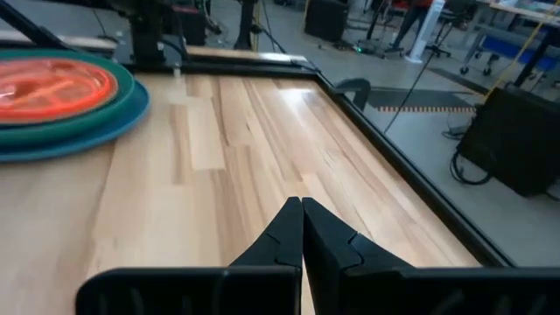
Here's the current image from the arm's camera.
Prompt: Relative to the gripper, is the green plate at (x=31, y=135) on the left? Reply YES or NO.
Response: YES.

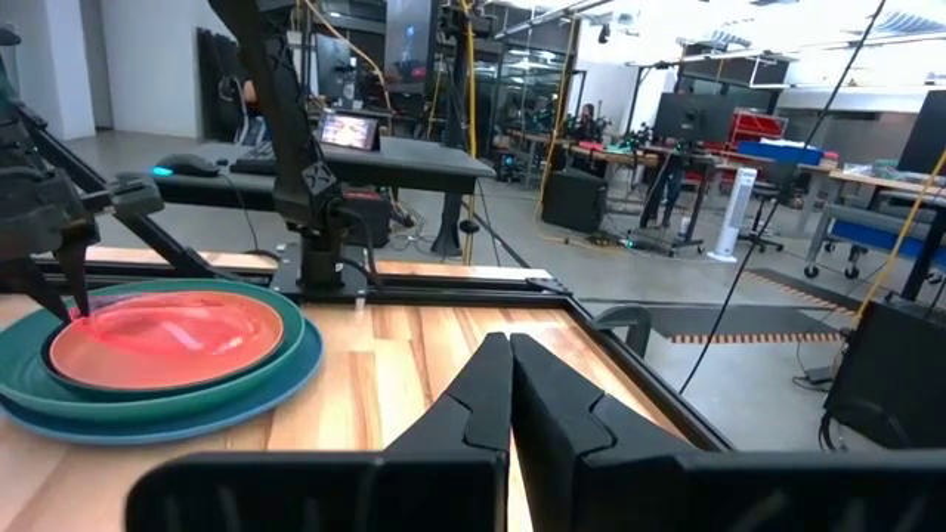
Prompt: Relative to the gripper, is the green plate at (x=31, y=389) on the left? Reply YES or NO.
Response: YES.

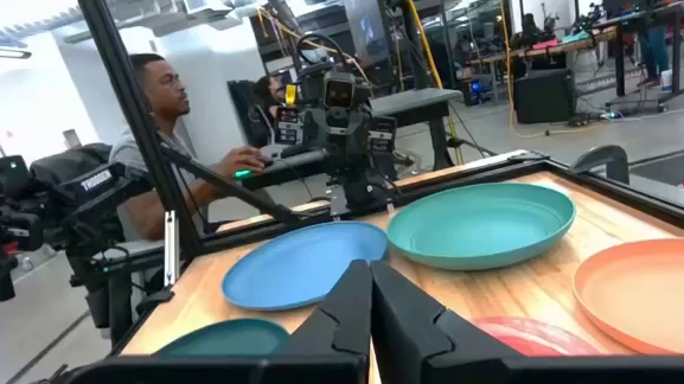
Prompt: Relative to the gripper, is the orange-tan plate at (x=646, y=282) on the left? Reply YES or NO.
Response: NO.

